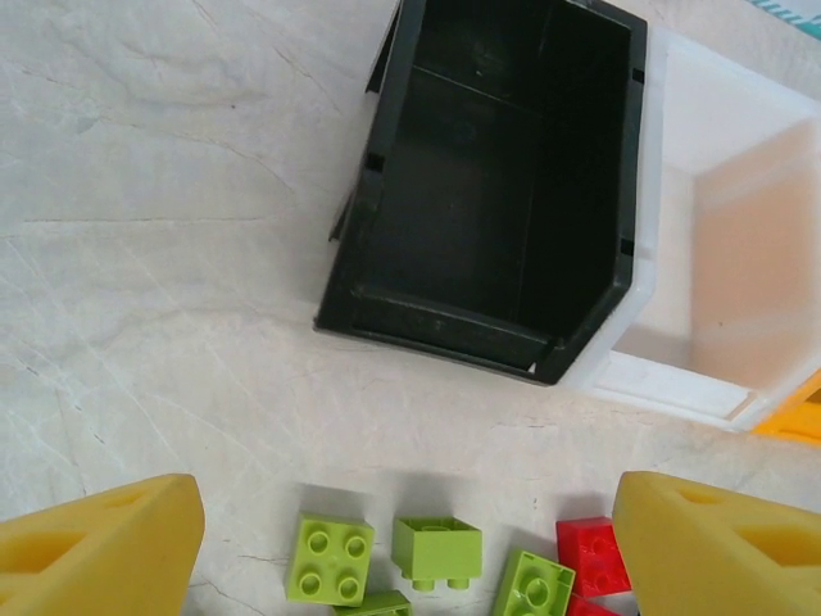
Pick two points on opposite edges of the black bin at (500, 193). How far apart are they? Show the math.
Actual span ≈ 11.8 cm
Edges: (367, 142), (634, 207)
Span in the image = √((634 - 367)² + (207 - 142)²) = 275 px
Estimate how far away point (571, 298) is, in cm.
22.9
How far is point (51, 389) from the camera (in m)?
0.21
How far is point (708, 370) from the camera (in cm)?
28.7
